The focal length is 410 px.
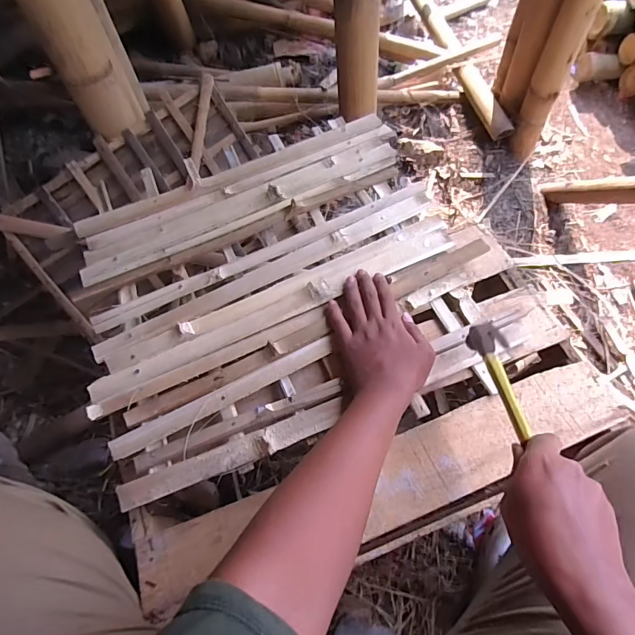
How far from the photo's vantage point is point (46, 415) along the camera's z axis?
0.89 metres

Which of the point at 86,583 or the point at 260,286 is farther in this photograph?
the point at 260,286

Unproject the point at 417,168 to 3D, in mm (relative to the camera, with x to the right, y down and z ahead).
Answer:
(284, -421, 1173)

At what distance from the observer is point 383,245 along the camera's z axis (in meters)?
0.59

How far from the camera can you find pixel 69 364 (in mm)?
947

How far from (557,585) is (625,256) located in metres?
1.02

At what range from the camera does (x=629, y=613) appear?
269mm

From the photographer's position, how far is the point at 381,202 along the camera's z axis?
63.8 cm

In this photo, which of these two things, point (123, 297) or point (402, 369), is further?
point (123, 297)

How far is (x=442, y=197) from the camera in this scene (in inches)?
44.11

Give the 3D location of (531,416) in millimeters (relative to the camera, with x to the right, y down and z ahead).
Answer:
(264, 122, 501)

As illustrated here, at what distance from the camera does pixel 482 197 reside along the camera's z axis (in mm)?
1120

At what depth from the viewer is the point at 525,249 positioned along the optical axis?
1050 millimetres

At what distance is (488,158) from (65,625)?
130.5cm

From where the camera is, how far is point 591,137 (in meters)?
1.29

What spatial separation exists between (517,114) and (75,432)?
1.33 m

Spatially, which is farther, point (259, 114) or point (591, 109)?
point (591, 109)

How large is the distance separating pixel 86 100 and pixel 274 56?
36.19 inches

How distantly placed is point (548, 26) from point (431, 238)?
765mm

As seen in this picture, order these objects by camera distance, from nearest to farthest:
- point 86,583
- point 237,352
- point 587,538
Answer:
point 587,538 → point 86,583 → point 237,352

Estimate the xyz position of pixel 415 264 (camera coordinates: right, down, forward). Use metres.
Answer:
(0.137, -0.074, 0.574)

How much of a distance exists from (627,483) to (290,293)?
1.375ft

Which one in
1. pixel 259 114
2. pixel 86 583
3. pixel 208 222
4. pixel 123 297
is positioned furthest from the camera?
pixel 259 114
